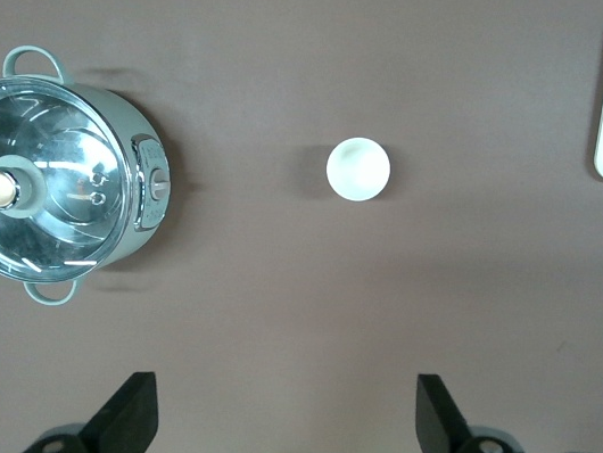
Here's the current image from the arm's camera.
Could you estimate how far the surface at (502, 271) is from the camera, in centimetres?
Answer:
Roughly 63.1 centimetres from the viewpoint.
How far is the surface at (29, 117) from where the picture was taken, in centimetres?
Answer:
56.6 centimetres or so.
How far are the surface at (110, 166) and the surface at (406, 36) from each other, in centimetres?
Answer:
Around 43.1 centimetres.
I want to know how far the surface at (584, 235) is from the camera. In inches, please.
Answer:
That's 24.1 inches.
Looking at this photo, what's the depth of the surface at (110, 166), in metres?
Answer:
I'd say 0.593 metres.
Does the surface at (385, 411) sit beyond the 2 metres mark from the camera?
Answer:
No.
